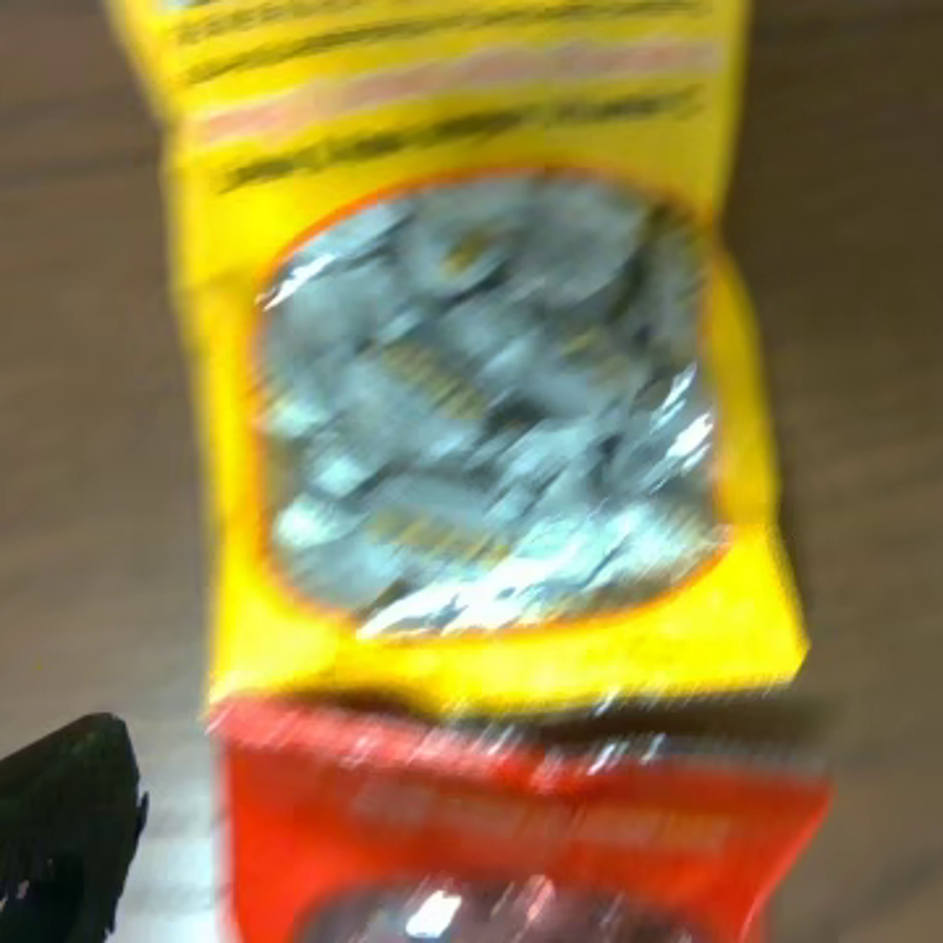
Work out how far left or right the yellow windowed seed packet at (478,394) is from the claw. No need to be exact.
My estimate is 0.01 m left.
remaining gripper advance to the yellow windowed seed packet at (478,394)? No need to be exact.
Roughly 0.06 m ahead of the tips.
